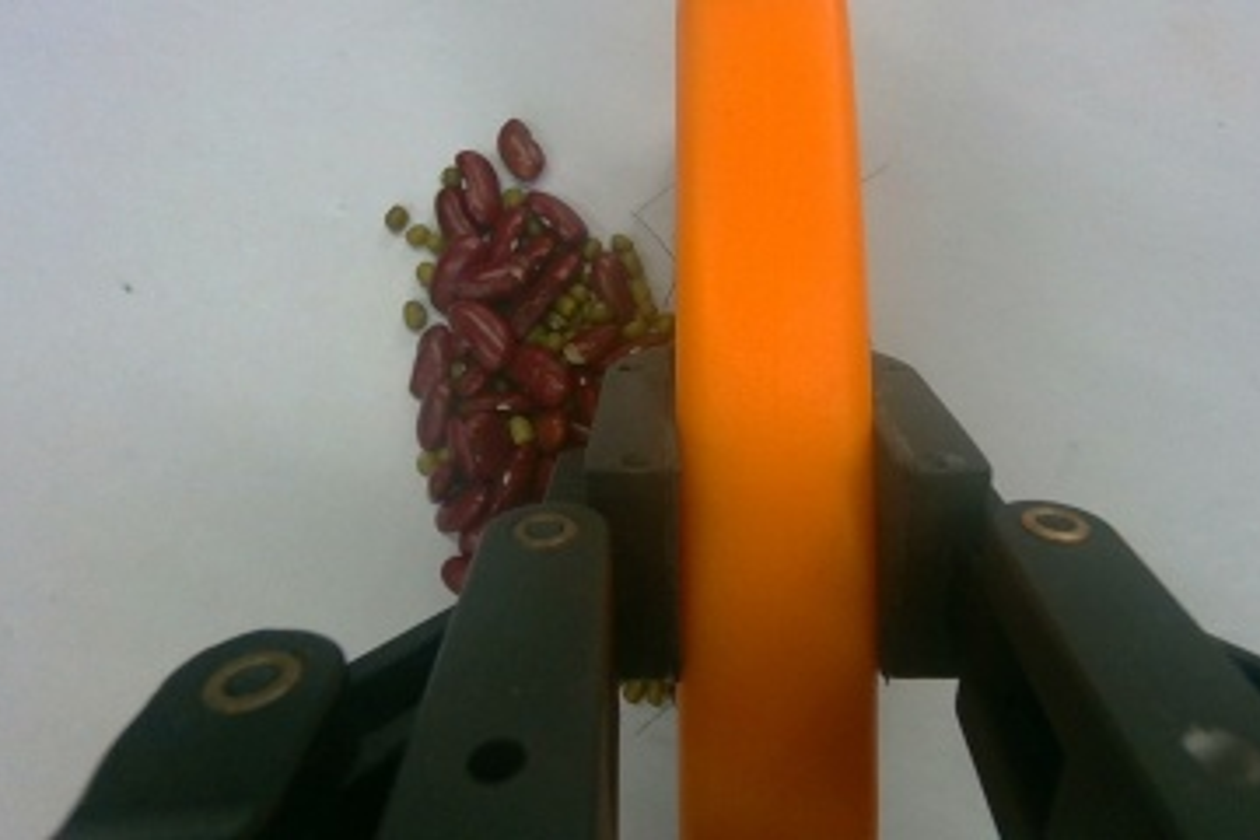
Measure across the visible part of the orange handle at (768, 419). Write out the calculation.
Actual span ≈ 2.0 cm
Endpoints: (680, 420), (869, 418)
Span in pixels = √((869 - 680)² + (420 - 418)²) = 189 px
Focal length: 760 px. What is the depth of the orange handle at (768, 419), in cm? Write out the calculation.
Depth = focal length · actual span / span in pixels = 760 · 2.0 / 189 = 8.0 cm
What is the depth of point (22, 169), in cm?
15.9
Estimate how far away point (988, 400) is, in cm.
15.5
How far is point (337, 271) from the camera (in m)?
0.157
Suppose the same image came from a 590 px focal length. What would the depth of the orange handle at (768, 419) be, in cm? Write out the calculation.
Depth = focal length · actual span / span in pixels = 590 · 2.0 / 189 = 6.2 cm
